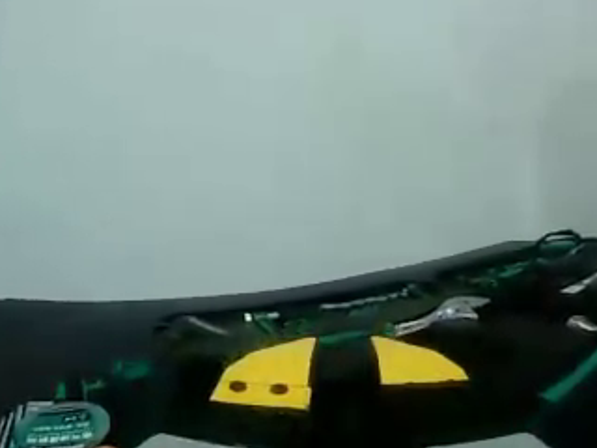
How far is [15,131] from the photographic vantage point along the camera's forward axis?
0.535 m

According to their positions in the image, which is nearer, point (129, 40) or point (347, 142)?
point (129, 40)

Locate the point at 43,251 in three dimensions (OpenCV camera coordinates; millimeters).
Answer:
(-423, 60, 558)

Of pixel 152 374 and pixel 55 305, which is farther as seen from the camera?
pixel 55 305

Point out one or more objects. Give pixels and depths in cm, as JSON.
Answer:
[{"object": "silver wrench", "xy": [430, 316], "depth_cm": 29.2}]

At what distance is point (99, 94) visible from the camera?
580 millimetres

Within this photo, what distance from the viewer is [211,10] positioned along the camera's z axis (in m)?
0.631

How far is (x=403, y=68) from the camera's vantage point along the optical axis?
749mm

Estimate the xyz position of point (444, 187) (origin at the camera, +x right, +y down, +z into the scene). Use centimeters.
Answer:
(30.4, -7.1, 78.1)

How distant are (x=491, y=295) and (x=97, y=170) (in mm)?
585

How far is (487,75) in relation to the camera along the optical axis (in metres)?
0.818

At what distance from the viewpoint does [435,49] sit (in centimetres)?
77.2

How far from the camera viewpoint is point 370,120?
0.727 metres

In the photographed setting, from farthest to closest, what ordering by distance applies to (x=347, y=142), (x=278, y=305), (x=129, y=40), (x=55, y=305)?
(x=347, y=142), (x=129, y=40), (x=55, y=305), (x=278, y=305)

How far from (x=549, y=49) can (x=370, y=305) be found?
102.3 centimetres

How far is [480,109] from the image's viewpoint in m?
0.809

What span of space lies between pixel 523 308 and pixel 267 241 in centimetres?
46.6

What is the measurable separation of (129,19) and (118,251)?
0.398 metres
